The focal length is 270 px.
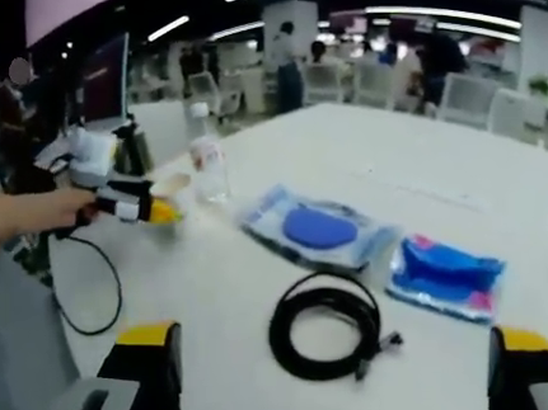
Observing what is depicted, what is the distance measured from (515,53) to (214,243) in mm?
6086

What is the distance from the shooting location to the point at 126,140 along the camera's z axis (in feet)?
2.595

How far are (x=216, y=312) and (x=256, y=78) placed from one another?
14.477ft

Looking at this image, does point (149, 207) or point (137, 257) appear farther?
point (137, 257)

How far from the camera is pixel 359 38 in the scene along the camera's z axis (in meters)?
2.907

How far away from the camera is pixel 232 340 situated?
0.817ft

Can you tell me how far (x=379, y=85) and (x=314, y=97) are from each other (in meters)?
0.844

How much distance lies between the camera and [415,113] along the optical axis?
2.274 meters

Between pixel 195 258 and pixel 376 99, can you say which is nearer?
pixel 195 258

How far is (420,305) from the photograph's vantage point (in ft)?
0.792

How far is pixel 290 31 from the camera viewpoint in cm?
305.0

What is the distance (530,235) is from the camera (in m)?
0.279

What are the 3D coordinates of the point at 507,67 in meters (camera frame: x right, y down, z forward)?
(4.316, -2.801, 3.221)

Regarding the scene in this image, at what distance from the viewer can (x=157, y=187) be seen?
0.410 m

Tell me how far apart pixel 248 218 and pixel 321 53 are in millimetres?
3142

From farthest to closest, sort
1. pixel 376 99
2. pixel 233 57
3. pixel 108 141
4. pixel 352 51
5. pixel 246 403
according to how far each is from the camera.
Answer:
1. pixel 233 57
2. pixel 352 51
3. pixel 376 99
4. pixel 108 141
5. pixel 246 403

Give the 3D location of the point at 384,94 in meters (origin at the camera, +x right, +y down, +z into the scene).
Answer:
(1.069, -1.136, 2.395)

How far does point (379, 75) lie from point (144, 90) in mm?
4603

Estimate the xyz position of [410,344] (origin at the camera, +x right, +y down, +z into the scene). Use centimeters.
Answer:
(12.3, 13.5, 20.8)

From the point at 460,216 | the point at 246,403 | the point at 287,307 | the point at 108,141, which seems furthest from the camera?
the point at 460,216

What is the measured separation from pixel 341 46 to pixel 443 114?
6.680 ft

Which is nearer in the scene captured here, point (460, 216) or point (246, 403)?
point (246, 403)

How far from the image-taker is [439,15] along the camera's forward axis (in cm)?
357.8
